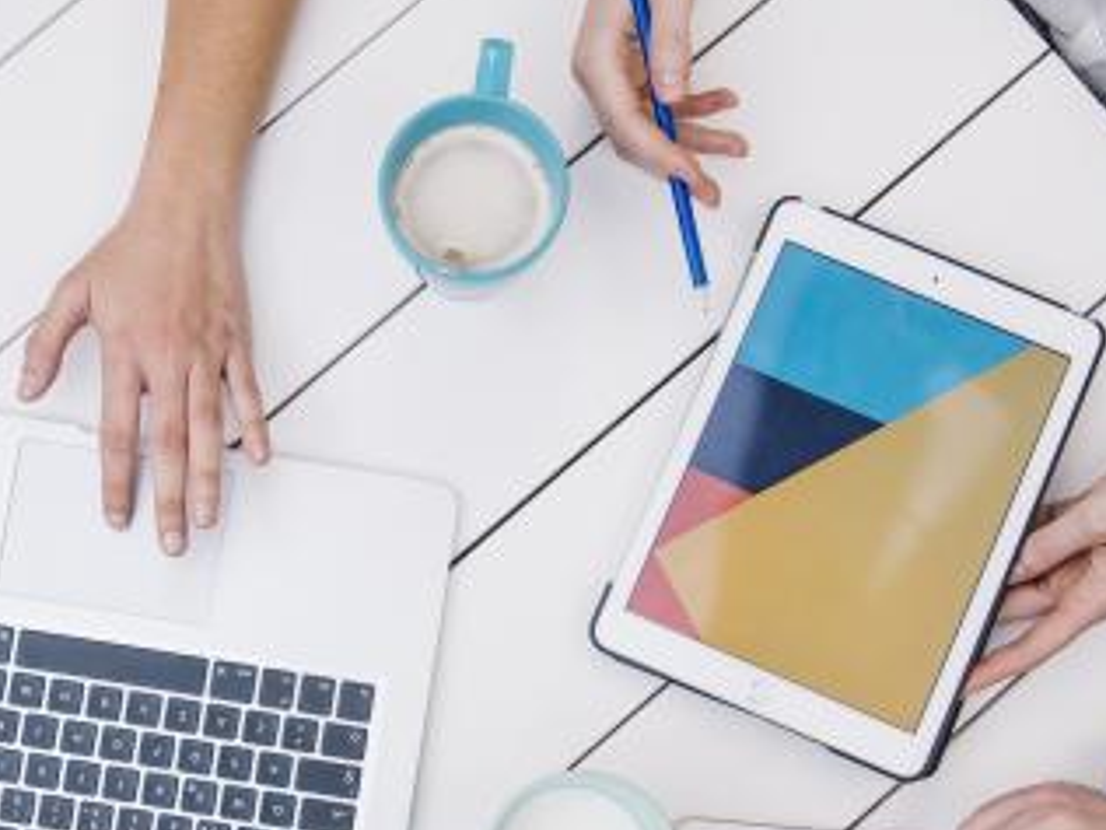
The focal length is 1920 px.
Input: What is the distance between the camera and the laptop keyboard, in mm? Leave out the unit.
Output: 896
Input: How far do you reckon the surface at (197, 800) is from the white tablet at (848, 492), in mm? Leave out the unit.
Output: 339
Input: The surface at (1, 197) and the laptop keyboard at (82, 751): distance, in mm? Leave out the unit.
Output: 282
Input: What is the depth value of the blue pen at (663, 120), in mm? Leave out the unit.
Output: 909
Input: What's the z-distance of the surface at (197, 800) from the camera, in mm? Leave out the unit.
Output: 892
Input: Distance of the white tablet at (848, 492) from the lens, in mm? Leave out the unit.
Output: 909
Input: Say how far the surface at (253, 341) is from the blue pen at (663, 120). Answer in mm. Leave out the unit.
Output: 223
